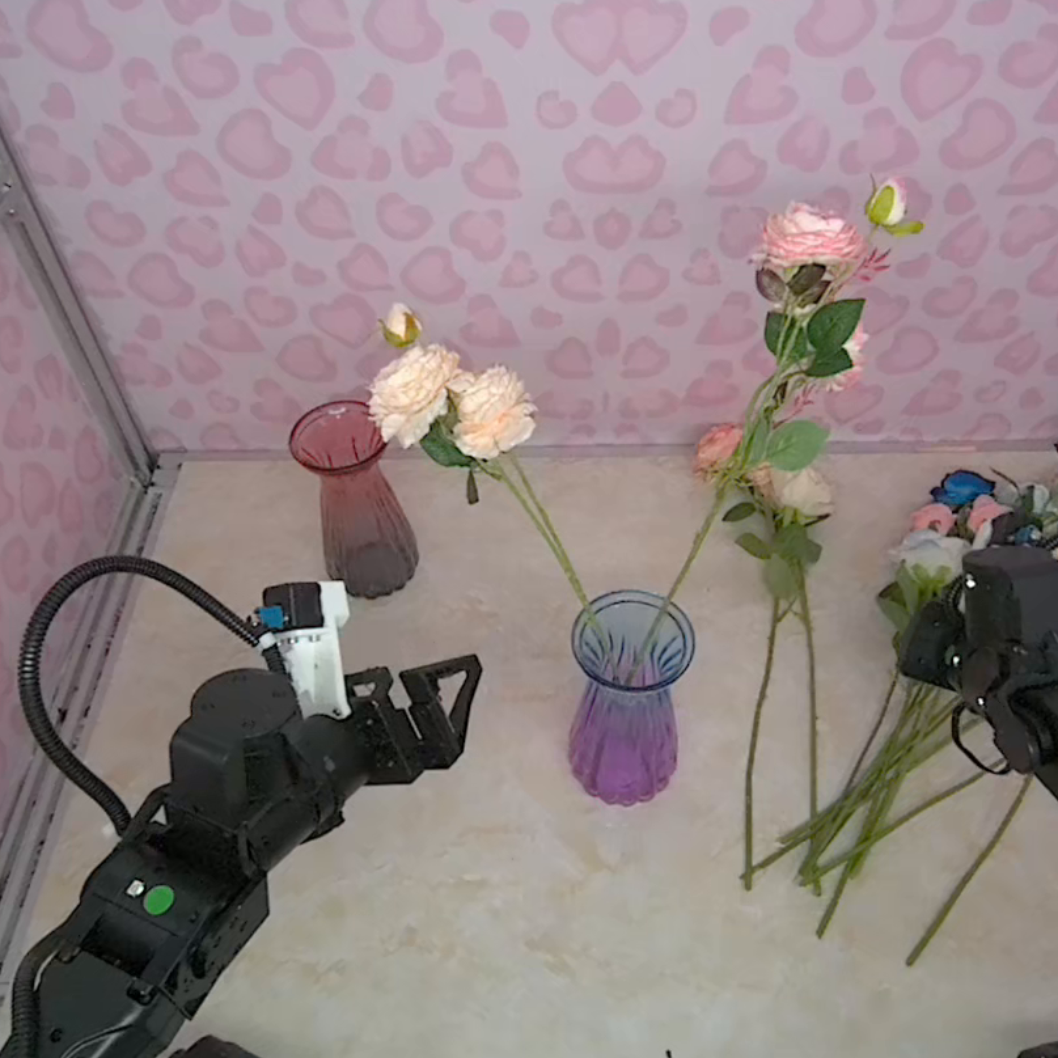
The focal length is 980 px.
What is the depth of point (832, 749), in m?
0.970
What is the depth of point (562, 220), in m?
1.030
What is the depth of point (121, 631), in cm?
109.1
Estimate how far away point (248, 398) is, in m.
1.207
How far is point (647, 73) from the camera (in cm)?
92.0
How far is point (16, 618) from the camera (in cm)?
98.9
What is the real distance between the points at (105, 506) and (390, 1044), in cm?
73.3
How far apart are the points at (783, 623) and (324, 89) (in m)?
0.709
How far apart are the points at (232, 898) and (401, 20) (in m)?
0.749
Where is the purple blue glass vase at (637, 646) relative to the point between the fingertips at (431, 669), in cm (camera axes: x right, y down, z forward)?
16.1, -0.7, 9.8
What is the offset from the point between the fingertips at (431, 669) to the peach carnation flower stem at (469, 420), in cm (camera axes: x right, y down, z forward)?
3.0, -18.3, -2.1
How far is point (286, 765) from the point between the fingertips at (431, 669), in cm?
19.2
